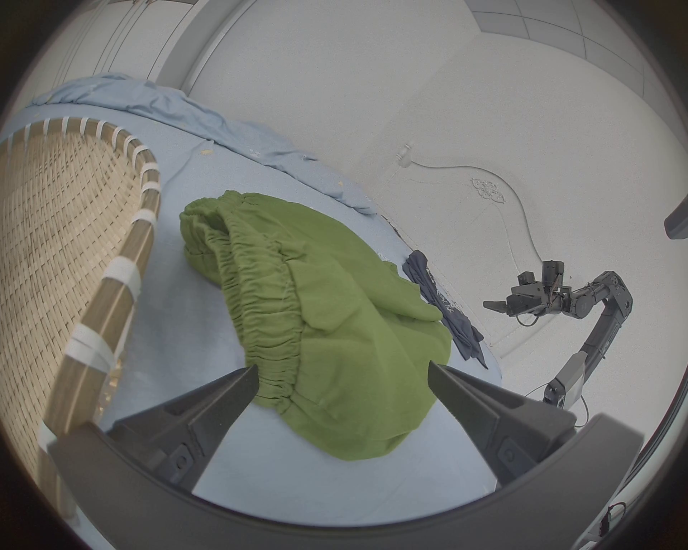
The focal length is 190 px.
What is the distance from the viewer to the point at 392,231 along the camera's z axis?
104.7cm

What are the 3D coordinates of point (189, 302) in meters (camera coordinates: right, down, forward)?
(-0.119, 0.021, 0.116)

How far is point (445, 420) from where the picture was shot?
0.196 metres

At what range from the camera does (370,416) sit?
95 millimetres

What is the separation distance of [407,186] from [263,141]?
0.963 meters

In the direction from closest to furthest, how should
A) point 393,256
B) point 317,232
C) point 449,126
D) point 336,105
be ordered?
point 317,232, point 393,256, point 449,126, point 336,105

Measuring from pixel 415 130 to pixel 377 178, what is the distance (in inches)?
19.84

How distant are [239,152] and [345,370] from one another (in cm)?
59.0

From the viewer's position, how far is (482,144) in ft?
2.624

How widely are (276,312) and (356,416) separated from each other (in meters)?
0.078

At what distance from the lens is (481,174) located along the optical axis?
811 millimetres

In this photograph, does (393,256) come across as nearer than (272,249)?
No

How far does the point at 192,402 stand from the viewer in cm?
4.6

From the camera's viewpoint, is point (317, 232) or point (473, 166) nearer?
point (317, 232)

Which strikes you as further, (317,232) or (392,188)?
(392,188)

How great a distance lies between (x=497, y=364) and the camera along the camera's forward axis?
1.996 feet

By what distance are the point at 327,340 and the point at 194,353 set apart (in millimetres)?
92

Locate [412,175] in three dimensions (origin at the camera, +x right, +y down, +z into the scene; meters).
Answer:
(0.465, -0.682, 1.128)

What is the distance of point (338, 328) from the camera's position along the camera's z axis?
0.099 metres

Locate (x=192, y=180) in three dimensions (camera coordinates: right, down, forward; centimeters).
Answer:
(-23.0, -14.5, 21.3)

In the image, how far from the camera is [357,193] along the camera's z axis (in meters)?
0.817

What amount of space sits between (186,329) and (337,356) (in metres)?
0.107

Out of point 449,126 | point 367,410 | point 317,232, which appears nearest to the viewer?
point 367,410
